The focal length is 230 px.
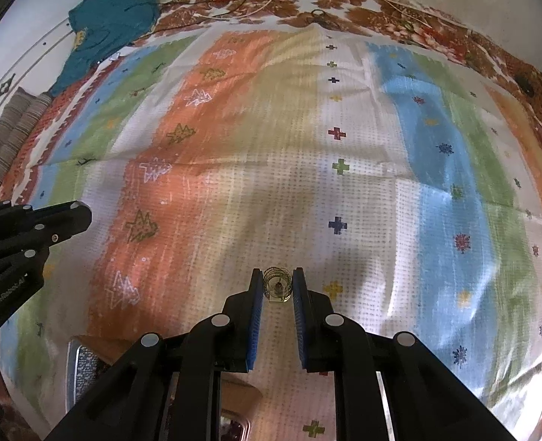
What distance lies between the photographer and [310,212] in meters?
0.203

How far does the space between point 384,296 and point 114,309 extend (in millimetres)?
245

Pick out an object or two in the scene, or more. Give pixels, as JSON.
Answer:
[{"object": "gold wire earring", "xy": [277, 284]}, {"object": "box", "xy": [90, 359]}]

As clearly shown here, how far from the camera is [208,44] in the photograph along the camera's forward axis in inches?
14.30

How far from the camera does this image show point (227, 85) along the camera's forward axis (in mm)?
292

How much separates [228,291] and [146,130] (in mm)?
241

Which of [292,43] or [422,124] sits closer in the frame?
[422,124]

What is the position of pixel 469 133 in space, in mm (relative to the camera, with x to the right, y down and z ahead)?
(310, -139, 242)

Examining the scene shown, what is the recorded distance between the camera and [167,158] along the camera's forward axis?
23.7cm

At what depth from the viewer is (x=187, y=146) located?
24.7 centimetres

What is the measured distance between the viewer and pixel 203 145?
0.799 feet

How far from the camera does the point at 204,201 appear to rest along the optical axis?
0.218 meters

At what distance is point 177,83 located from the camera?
12.04 inches

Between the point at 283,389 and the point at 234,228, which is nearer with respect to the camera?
the point at 283,389

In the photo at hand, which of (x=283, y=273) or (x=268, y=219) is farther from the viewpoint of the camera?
(x=268, y=219)

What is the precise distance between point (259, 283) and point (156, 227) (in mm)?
148

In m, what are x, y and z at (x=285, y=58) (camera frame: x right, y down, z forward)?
(0.021, -0.268, 0.316)

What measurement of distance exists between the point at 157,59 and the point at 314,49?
1.085 feet
